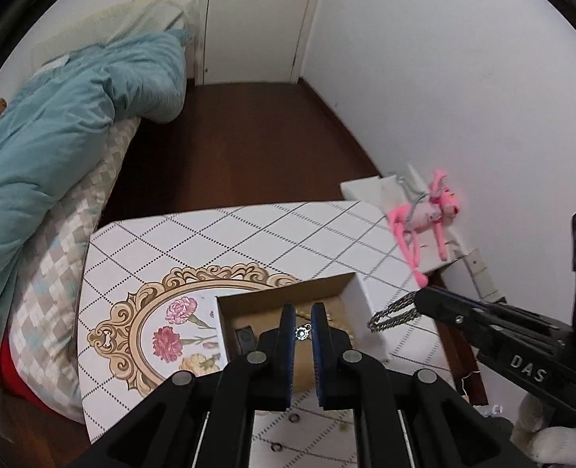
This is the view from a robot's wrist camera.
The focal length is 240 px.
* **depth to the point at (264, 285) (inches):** 13.6
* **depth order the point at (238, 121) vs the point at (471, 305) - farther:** point at (238, 121)
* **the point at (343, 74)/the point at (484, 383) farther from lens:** point at (343, 74)
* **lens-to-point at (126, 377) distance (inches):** 9.0
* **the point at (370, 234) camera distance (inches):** 17.1
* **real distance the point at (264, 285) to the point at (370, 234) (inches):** 8.7
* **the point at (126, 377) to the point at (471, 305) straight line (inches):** 15.1
